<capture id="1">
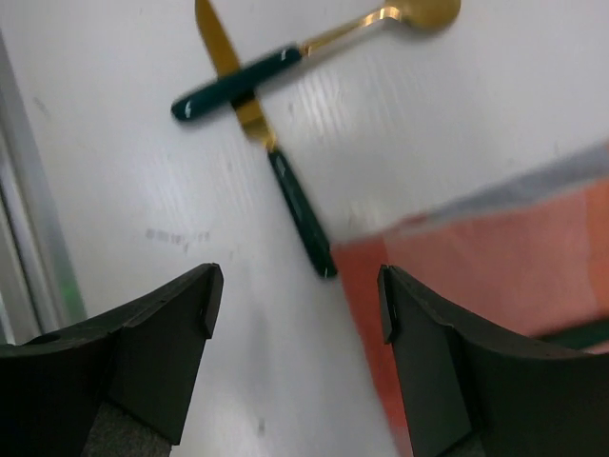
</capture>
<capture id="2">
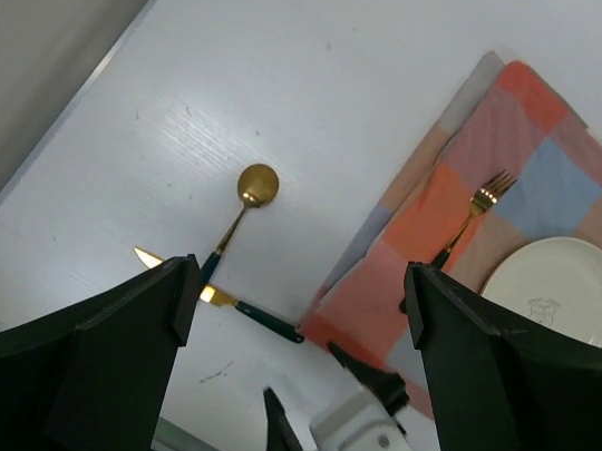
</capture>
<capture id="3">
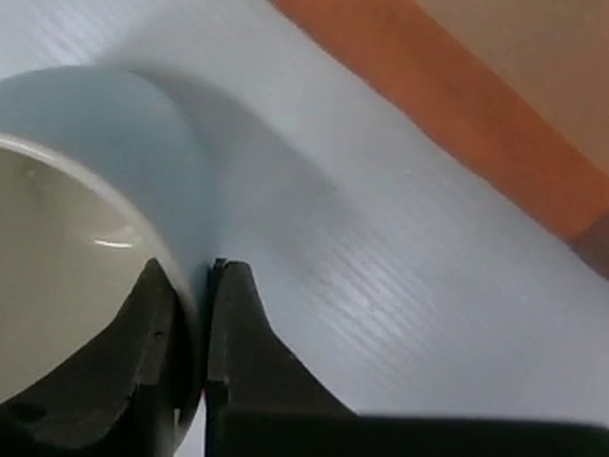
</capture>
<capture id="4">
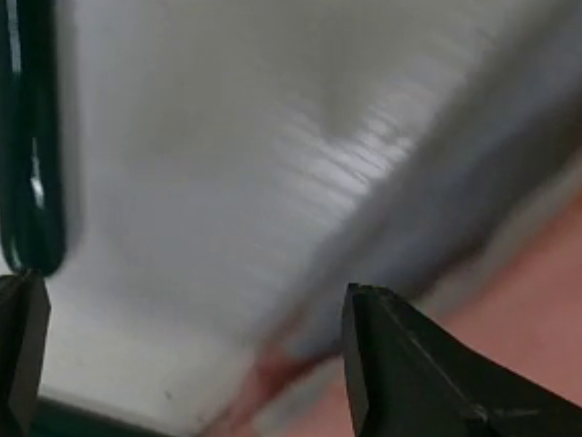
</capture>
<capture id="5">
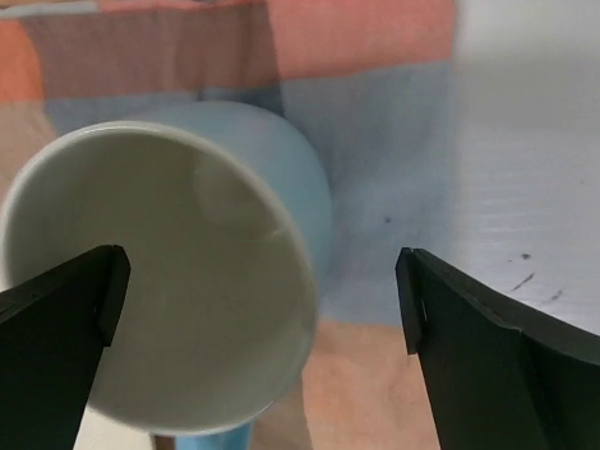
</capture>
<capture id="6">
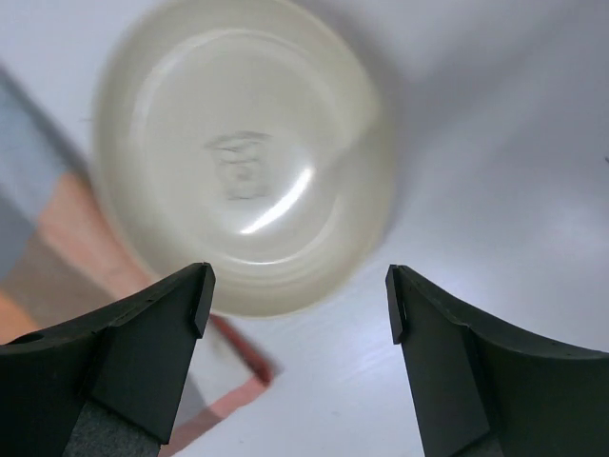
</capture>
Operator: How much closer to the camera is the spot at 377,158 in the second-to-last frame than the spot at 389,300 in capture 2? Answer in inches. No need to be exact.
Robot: 11in
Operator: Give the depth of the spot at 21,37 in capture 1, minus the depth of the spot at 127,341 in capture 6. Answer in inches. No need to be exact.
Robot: 6in
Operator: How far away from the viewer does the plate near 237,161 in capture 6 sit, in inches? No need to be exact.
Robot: 10in
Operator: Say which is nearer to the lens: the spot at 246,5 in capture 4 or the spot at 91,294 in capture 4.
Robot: the spot at 246,5 in capture 4
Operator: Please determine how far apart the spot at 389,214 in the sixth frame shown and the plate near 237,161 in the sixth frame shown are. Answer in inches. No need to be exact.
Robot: 4in
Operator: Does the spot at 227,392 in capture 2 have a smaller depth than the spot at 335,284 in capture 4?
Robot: no
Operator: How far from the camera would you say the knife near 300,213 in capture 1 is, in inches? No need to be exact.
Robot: 8in
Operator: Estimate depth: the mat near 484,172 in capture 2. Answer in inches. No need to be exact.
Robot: 18in
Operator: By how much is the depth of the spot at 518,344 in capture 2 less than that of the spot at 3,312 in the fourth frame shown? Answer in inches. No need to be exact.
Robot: 2in
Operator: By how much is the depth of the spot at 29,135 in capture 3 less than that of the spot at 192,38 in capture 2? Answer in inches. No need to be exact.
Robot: 12in
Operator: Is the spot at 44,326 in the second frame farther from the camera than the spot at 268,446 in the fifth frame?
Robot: no
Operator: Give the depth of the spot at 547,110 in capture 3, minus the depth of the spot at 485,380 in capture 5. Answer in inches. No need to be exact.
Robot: 4in
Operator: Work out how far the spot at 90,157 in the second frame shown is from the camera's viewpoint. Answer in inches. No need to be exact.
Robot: 17in
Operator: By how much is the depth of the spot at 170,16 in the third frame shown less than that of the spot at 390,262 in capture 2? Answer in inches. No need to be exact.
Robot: 10in
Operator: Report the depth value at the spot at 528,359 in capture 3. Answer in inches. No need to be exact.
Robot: 9in
